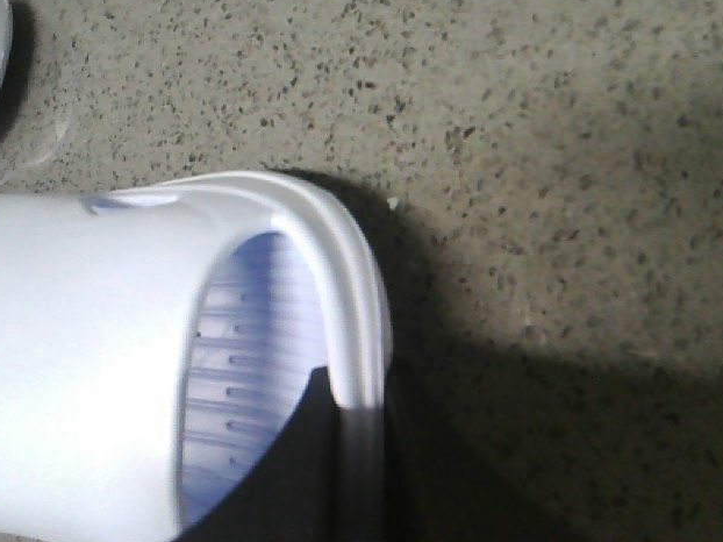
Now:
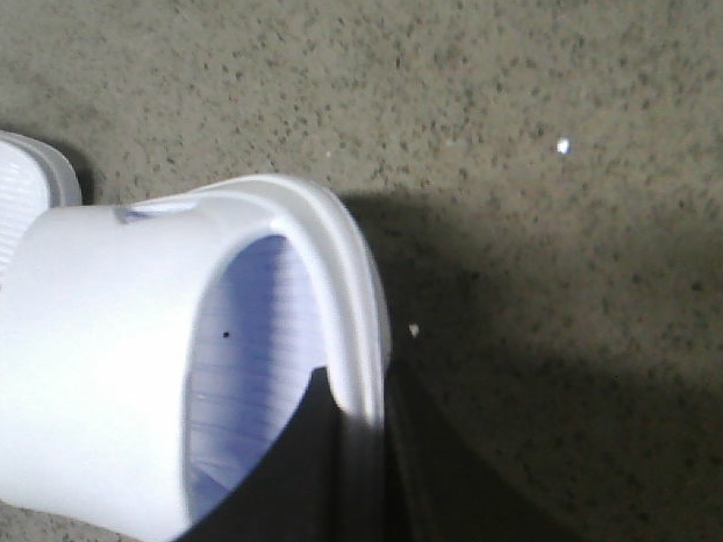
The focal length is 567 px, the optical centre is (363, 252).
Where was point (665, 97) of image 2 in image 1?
out of view
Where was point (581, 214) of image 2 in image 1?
[612, 39]
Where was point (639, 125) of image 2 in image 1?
out of view
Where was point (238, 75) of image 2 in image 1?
out of view
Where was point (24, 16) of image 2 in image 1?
out of view
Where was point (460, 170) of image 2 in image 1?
out of view
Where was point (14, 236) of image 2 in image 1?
out of view
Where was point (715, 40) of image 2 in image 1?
out of view
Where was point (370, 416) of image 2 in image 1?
moved
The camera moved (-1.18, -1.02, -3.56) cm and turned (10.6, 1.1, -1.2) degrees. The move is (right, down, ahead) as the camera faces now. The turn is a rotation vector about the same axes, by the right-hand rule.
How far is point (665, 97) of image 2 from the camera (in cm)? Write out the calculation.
Match in image 1: out of view, so can't triangulate
Depth by eye: about 16.5 cm
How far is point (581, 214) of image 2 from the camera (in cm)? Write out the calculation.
Match in image 1: (612, 39)
Lens distortion: small
With the camera's turn undone = (612, 39) rotated by (-10.6, -1.1, 1.2) degrees = (591, 158)
Disparity in y = 158 - 214 = -56 px
Pixels from centre = 158 - 252 = -94 px
Depth = (focal length * move down - pixels from centre * move ahead) / disparity = (567 * (-1.02) - (-94) * (-3.56)) / (-56) = (-578.34 - 334.64) / (-56) = -912.98 / (-56) = 16.3 cm
